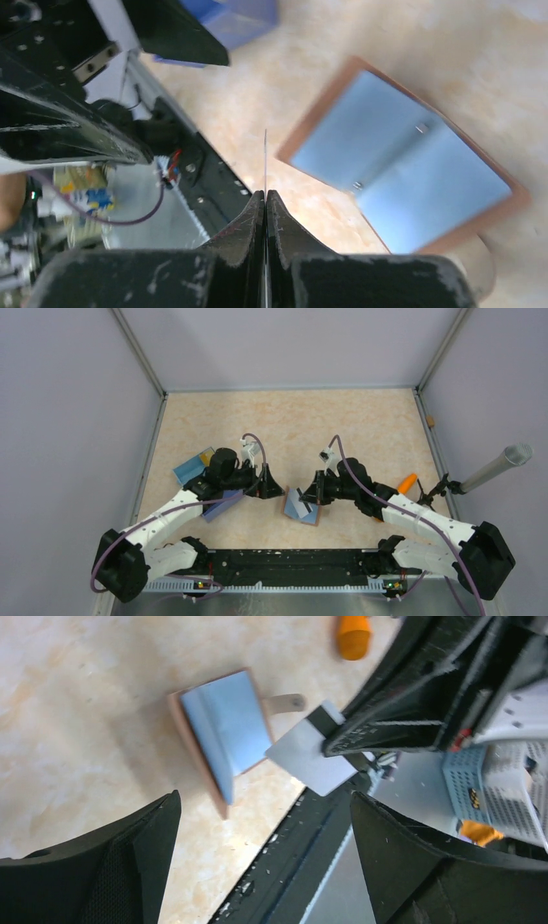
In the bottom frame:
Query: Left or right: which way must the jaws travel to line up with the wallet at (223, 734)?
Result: left
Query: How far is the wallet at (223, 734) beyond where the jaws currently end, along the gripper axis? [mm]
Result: 129 mm
